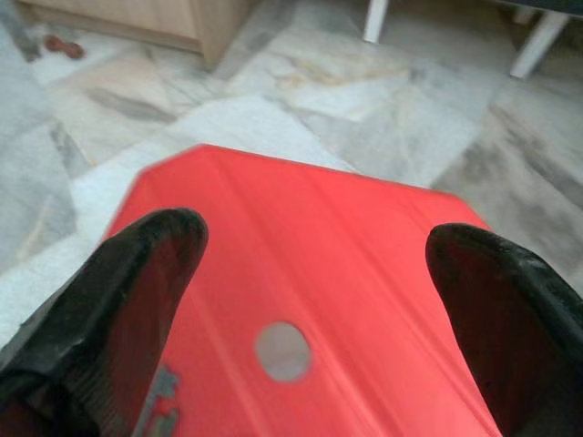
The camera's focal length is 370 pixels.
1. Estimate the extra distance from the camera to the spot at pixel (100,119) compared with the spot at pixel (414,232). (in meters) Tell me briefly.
Approximately 0.576 metres.
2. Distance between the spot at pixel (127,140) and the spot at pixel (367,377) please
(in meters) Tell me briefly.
0.755 metres or so.
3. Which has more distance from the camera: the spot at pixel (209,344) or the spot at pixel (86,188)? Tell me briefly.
the spot at pixel (86,188)
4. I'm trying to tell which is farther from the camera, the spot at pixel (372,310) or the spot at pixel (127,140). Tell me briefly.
Farther: the spot at pixel (127,140)
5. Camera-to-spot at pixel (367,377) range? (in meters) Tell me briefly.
Roughly 0.189 metres from the viewpoint.
